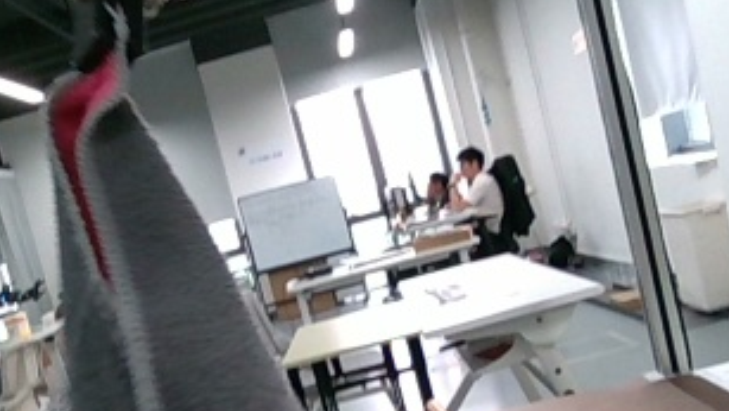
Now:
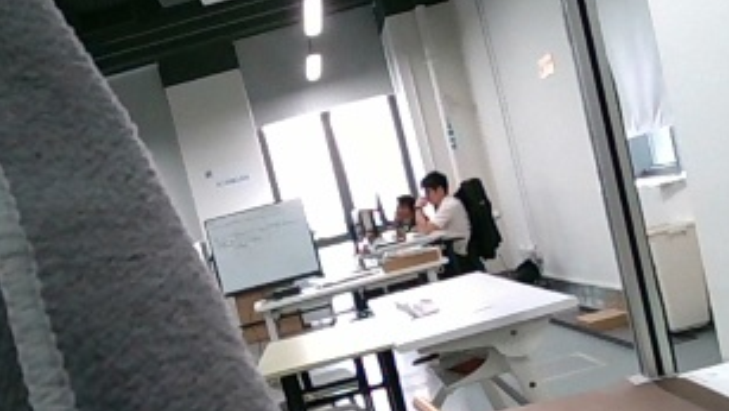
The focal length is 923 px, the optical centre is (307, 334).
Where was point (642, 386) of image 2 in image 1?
[656, 383]
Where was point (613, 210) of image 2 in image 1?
[627, 202]
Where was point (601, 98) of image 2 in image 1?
[615, 90]
